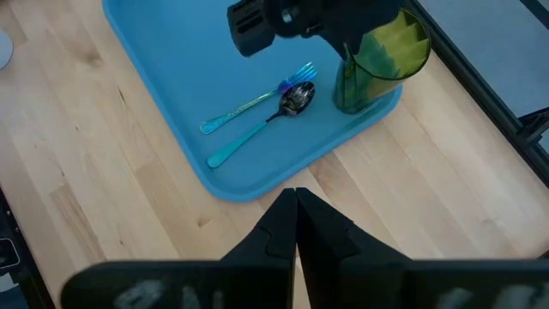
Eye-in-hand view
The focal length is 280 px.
Euclidean the spot at (250, 18)–the cup located at (371, 63) = 190 mm
the cup located at (371, 63) depth estimate = 340 mm
the spot at (513, 135) to the spot at (231, 69) dist = 458 mm
closer to camera (the spot at (283, 225) vs the spot at (231, 69)) = The spot at (283, 225)
line length the spot at (516, 183) to the spot at (279, 144) = 365 mm
